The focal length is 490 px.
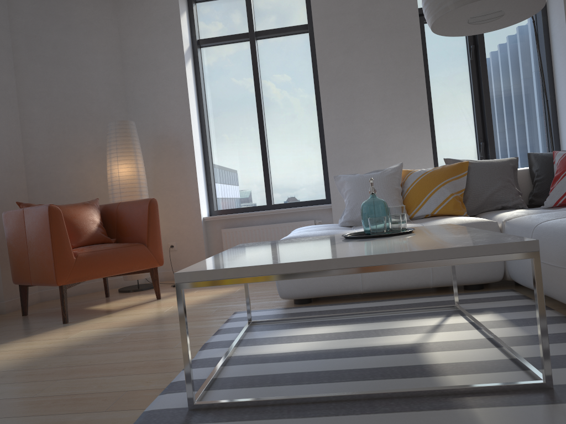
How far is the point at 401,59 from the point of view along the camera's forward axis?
4.67 m

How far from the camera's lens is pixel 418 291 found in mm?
3080

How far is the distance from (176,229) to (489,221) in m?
3.07

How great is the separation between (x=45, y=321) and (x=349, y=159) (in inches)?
115

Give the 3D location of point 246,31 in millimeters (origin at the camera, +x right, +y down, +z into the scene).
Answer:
(-390, -1951, 5283)

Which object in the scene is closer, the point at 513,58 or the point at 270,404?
the point at 270,404

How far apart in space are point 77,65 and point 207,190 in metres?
1.73

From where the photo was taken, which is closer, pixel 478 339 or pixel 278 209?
pixel 478 339

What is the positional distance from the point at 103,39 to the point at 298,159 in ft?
7.52

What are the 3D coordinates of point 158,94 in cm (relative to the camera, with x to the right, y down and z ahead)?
(-124, -118, 492)

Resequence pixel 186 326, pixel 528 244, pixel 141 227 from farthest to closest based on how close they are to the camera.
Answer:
pixel 141 227
pixel 186 326
pixel 528 244

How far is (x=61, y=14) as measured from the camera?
461 centimetres

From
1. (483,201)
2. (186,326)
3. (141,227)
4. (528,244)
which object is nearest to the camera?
(528,244)

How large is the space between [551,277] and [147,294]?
3.08 metres

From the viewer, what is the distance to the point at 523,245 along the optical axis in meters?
1.42

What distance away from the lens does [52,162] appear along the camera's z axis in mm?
4484

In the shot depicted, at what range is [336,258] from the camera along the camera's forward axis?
1.47 m

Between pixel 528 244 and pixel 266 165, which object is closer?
pixel 528 244

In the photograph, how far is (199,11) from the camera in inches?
210

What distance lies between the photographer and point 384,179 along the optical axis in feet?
11.8

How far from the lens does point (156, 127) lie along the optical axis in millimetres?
4928

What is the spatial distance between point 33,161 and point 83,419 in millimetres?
3418

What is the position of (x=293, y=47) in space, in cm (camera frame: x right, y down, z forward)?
(12, -176, 523)
